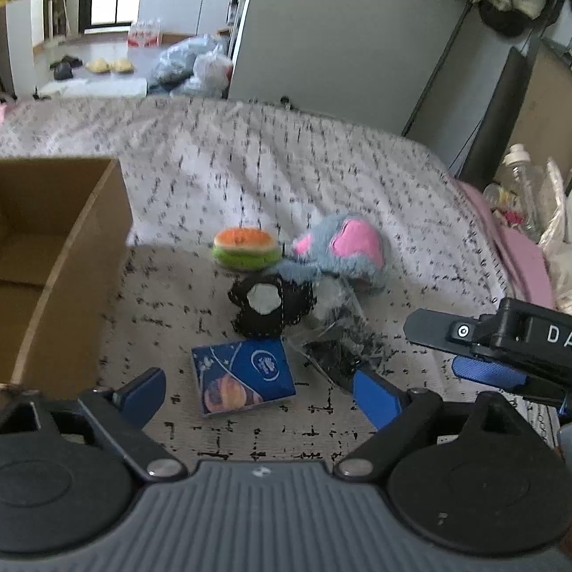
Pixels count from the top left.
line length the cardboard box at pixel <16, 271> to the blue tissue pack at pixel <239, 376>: 232 mm.
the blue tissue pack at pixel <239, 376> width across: 68 mm.
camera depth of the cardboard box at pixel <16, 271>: 249 mm.
